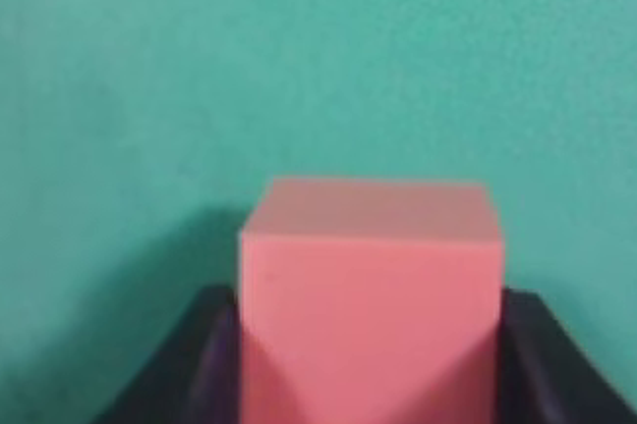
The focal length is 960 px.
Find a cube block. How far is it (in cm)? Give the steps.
Position in the image: (370, 277)
Edge pixels: (243, 330), (497, 339)
Size in the image = √((497 − 243)² + (339 − 330)²) = 254 px
True size ≈ 3.1 cm
Distance from the camera = focal length × true size ÷ size in the image = 960 × 3.1 ÷ 254 = 11.7 cm
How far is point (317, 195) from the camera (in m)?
0.139
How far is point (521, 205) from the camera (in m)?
0.176
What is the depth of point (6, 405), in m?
0.164
